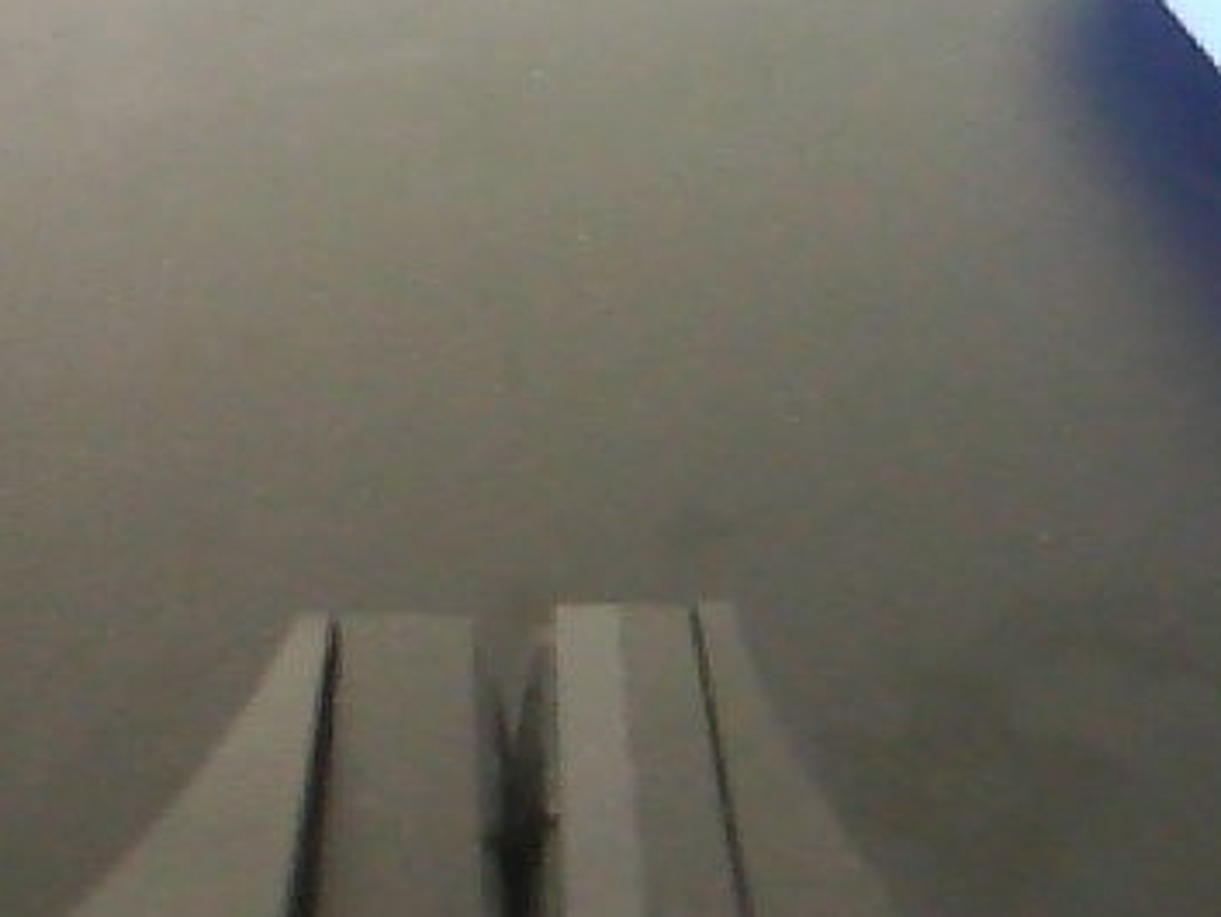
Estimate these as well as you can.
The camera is eight inches above the table.
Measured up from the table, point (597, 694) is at five inches.
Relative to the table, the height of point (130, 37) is zero inches.
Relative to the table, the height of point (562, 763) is five inches.
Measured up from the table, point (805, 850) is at five inches.
